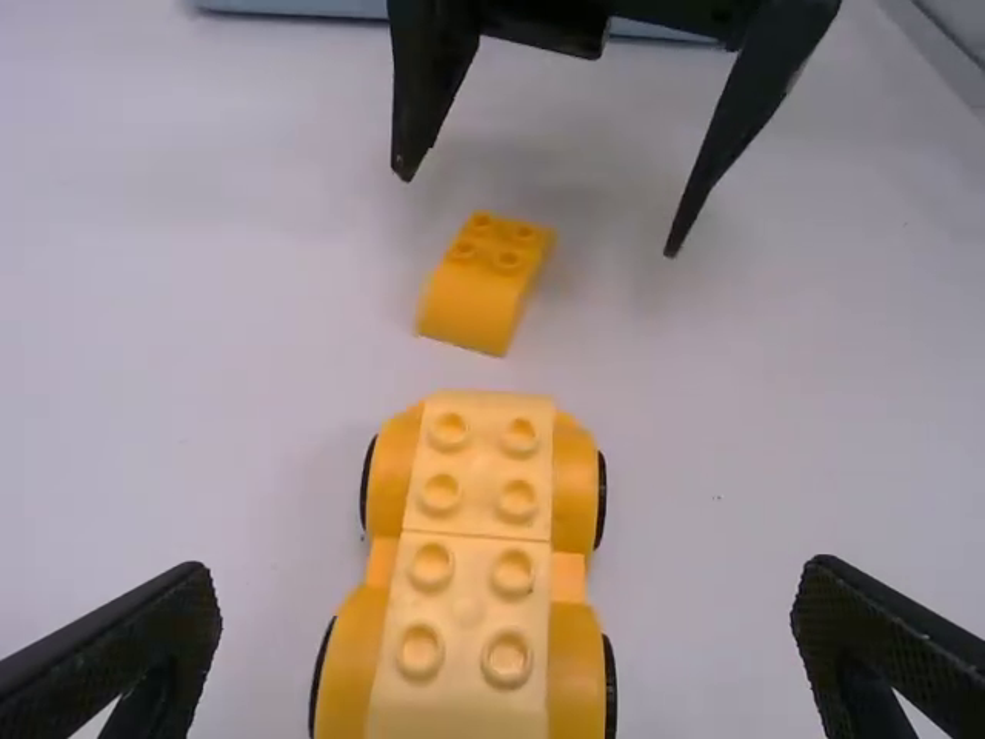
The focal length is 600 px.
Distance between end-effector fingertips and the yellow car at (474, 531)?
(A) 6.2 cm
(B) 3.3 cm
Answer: B
